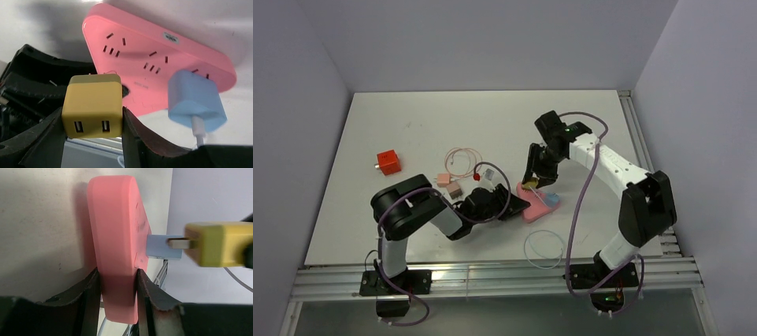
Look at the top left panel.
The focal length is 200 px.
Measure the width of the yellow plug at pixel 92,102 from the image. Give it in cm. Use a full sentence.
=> The yellow plug at pixel 92,102 measures 3.9 cm across.
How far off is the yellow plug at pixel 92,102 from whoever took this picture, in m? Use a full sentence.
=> The camera is separated from the yellow plug at pixel 92,102 by 0.130 m.
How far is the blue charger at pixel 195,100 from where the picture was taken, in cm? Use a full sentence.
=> The range from the camera to the blue charger at pixel 195,100 is 15.4 cm.
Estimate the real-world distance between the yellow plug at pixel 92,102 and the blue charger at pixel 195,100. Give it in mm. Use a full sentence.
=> The direct distance between the yellow plug at pixel 92,102 and the blue charger at pixel 195,100 works out to 85 mm.
